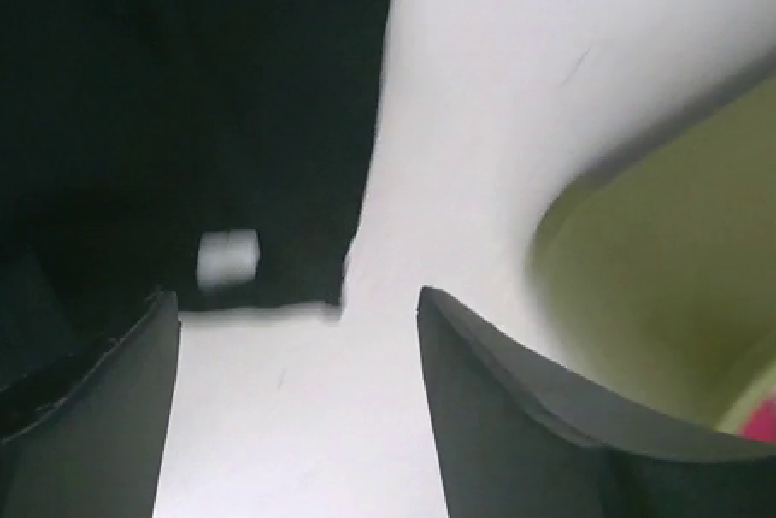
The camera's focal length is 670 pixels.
Sideways adjustment for the black t-shirt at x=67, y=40?
A: 0.098 m left
B: 0.098 m right
A
In the approach direction, what's the distance between the fingertips and the black t-shirt?
A: 0.157 m
B: 0.024 m
C: 0.045 m
D: 0.084 m
A
